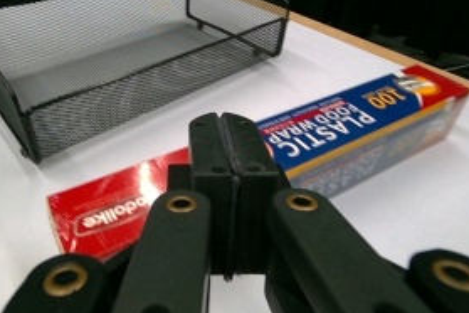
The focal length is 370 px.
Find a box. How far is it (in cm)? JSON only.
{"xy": [340, 138], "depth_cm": 25.3}
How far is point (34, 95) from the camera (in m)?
0.383
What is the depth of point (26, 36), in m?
0.421
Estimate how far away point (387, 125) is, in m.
0.266
